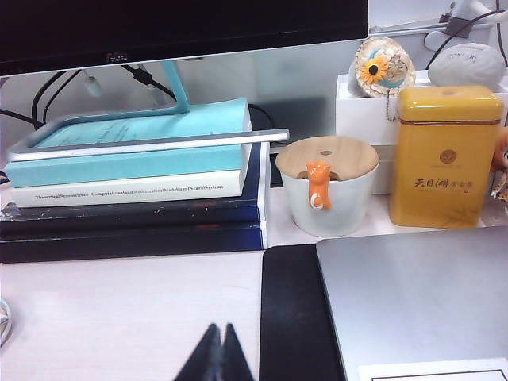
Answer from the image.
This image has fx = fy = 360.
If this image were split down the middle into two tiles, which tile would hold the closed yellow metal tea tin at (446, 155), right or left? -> Right
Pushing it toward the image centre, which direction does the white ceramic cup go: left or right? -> Left
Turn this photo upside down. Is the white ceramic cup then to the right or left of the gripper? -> Left
